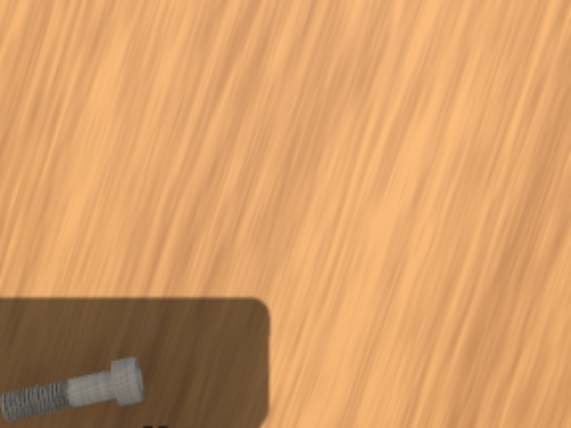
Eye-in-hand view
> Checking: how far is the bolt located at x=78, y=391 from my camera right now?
Approximately 14.9 cm.
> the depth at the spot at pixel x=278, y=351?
Approximately 16.0 cm.
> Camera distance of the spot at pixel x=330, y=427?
Approximately 16.1 cm.
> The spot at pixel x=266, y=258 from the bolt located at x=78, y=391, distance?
Approximately 4.7 cm.
